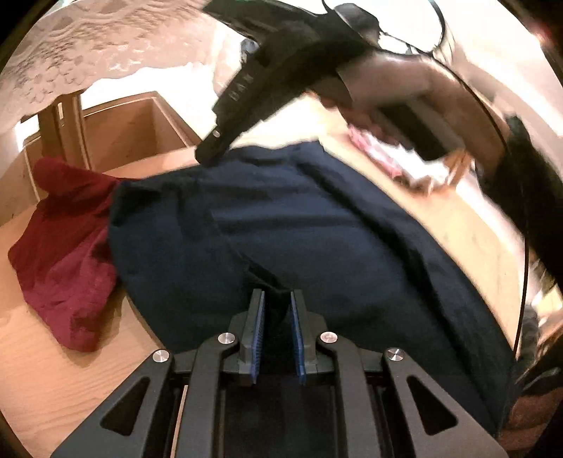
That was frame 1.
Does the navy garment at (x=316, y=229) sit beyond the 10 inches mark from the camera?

No

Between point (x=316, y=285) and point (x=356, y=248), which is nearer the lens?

Point (x=316, y=285)

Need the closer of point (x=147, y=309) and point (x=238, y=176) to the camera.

Point (x=147, y=309)

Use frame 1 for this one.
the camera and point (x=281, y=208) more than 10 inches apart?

No

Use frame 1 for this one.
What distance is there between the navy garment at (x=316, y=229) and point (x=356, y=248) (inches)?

Around 1.5 inches

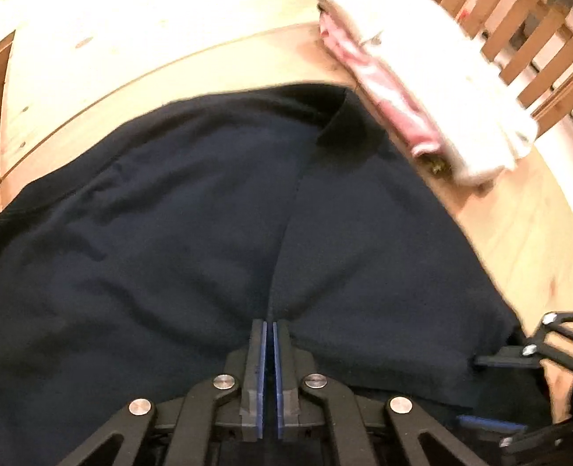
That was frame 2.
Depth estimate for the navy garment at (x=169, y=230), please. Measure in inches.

Around 6.0 inches

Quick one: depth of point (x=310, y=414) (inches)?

Around 2.5 inches

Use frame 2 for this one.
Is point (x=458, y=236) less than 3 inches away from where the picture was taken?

No

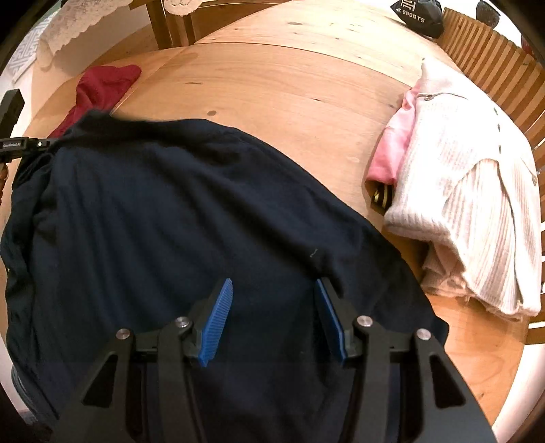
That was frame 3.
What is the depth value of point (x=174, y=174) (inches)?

Around 5.5 inches

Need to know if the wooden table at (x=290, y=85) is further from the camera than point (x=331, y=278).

Yes

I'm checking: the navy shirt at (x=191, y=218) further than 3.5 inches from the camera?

Yes

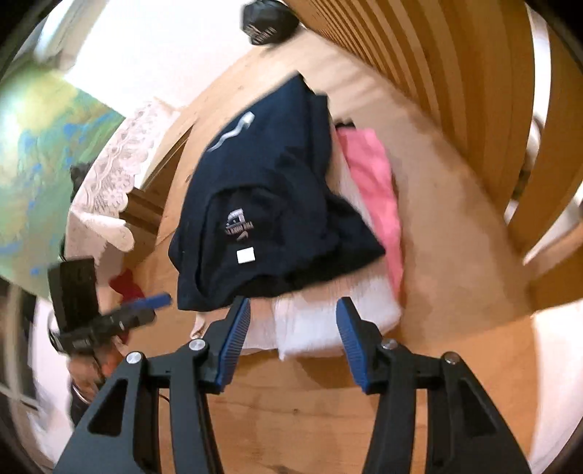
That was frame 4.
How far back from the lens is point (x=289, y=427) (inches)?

Around 5.2 inches

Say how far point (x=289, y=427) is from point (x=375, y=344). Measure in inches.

Around 5.0 inches

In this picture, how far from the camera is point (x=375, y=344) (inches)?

Around 3.0 inches

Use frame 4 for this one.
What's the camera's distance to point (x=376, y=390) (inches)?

Around 2.4 inches

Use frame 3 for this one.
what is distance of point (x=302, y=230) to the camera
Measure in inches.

Around 4.9 inches

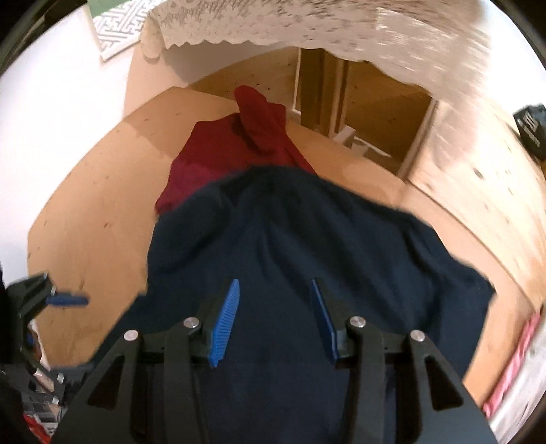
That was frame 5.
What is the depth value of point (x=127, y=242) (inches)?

Around 9.8 inches

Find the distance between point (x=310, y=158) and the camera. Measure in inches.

Around 11.6 inches

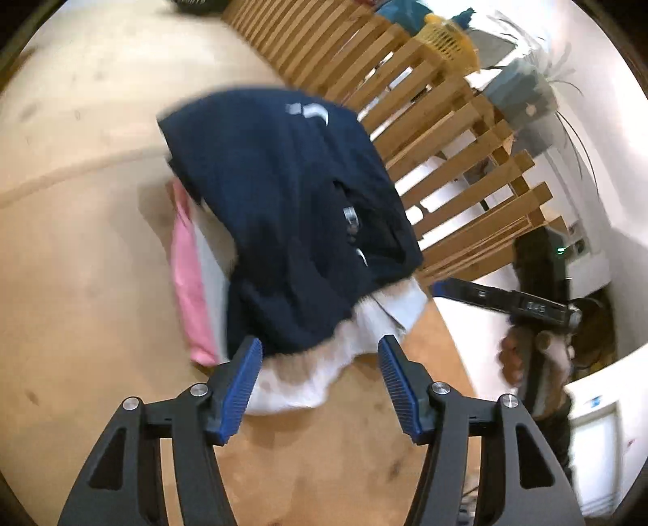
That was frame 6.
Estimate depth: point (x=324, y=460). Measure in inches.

Around 6.4 inches

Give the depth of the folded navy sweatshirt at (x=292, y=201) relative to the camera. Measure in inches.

Around 6.0 inches

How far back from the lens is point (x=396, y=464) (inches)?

Around 7.7 inches

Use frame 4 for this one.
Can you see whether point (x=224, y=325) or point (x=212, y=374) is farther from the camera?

Point (x=224, y=325)

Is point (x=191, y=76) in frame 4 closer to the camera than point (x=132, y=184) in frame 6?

No

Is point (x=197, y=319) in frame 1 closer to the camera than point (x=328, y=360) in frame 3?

No

